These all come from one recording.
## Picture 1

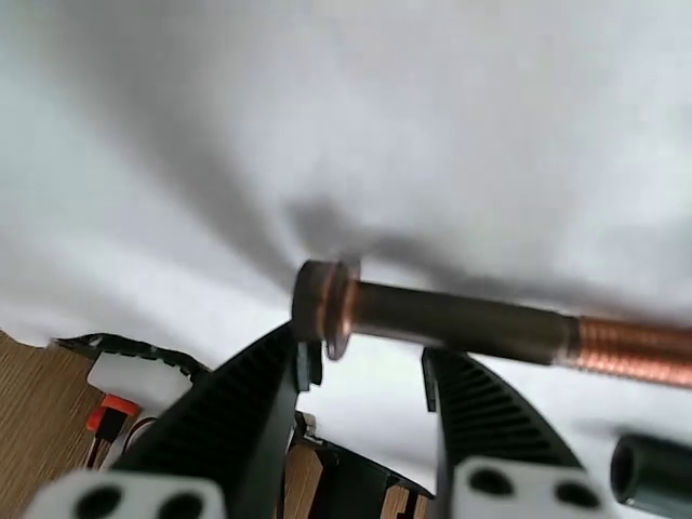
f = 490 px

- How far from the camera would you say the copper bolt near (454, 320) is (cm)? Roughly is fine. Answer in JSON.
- {"estimate_cm": 10}
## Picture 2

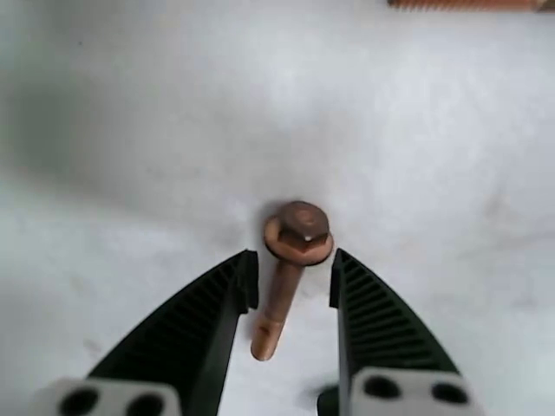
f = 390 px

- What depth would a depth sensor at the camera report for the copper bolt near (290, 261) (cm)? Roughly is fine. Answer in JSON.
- {"estimate_cm": 12}
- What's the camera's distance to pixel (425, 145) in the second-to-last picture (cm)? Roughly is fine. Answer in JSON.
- {"estimate_cm": 7}
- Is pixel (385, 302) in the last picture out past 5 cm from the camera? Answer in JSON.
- {"estimate": true}
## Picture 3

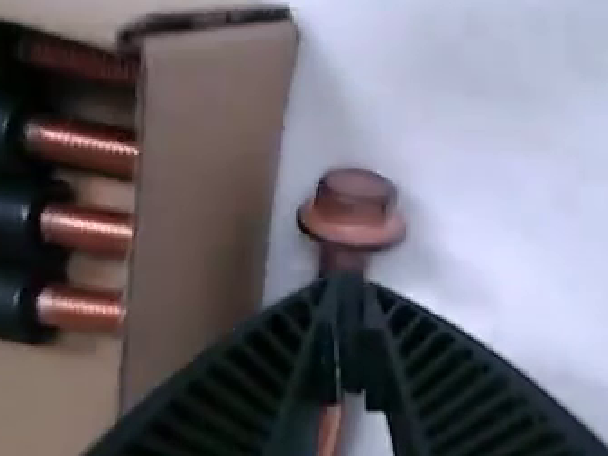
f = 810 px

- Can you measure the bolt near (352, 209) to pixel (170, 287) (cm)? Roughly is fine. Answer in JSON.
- {"estimate_cm": 3}
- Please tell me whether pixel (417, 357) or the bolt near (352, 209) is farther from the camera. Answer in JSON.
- {"estimate": "bolt near (352, 209)"}
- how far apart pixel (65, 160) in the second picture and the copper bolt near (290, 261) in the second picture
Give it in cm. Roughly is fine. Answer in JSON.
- {"estimate_cm": 8}
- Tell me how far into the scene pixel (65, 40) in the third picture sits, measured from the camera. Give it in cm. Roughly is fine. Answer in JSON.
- {"estimate_cm": 17}
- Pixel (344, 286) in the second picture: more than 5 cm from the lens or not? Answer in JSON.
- {"estimate": true}
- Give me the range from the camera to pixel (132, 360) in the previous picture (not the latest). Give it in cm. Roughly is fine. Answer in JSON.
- {"estimate_cm": 9}
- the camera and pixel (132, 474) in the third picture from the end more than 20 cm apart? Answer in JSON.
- {"estimate": false}
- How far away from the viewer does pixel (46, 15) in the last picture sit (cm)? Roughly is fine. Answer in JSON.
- {"estimate_cm": 12}
